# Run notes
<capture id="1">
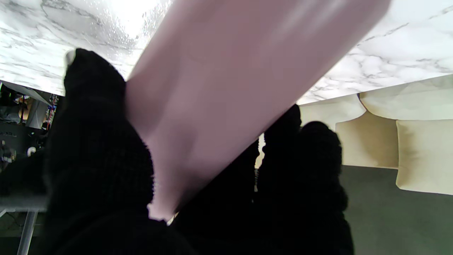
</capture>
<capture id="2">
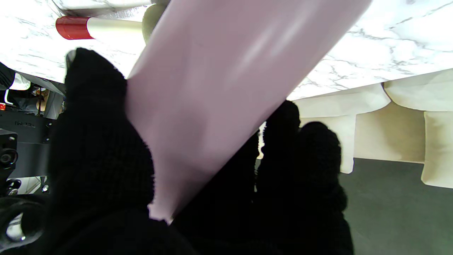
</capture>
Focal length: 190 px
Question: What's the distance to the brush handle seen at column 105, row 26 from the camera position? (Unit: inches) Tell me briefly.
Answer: It's about 10.7 inches away.

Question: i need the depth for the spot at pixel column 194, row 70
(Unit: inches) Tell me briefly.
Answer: The depth is 3.3 inches.

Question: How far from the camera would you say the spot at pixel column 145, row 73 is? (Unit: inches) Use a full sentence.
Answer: The camera is 3.4 inches from the spot at pixel column 145, row 73.

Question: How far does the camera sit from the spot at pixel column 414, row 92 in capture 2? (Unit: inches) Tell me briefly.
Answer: The depth is 15.7 inches.

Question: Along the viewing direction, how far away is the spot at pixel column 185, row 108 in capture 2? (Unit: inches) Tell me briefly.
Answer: Roughly 3.4 inches from the viewpoint.

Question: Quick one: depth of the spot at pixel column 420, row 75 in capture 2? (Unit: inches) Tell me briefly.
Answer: It's 15.4 inches away.

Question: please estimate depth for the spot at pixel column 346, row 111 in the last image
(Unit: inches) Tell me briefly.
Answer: Depth: 19.6 inches.

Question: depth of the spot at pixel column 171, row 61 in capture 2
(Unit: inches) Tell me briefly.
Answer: 3.3 inches, roughly.

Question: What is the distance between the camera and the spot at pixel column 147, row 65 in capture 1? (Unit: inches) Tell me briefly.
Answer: The depth is 3.4 inches.

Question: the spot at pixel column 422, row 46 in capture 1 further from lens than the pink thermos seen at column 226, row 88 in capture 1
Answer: yep

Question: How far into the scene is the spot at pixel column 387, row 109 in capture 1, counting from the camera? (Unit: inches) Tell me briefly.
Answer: Estimated at 16.9 inches.

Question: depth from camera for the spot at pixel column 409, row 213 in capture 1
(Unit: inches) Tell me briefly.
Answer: I'd estimate 14.8 inches.

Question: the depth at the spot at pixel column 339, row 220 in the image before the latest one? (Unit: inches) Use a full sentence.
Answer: The camera is 3.3 inches from the spot at pixel column 339, row 220 in the image before the latest one.

